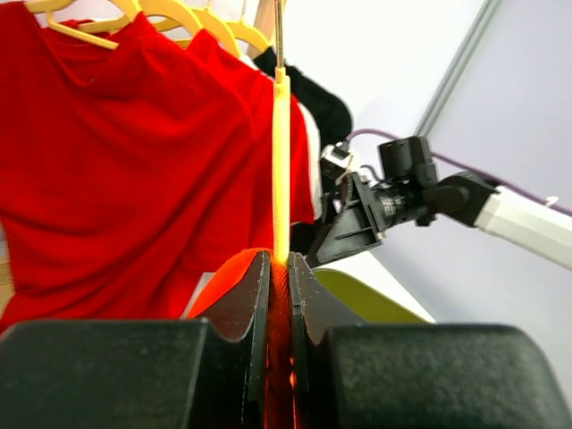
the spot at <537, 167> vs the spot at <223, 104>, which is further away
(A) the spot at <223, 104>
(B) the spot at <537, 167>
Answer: (B) the spot at <537, 167>
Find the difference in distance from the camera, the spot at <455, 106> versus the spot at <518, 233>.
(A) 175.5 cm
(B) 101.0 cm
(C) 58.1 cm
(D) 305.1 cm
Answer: (C) 58.1 cm
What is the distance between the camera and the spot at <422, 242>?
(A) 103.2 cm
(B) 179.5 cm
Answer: (A) 103.2 cm
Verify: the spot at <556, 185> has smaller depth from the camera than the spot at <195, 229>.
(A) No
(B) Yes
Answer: (A) No
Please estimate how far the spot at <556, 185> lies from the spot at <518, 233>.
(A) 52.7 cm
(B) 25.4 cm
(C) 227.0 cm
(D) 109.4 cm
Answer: (A) 52.7 cm
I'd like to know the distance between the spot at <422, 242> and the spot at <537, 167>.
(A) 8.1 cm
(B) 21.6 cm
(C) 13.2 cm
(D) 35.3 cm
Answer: (D) 35.3 cm
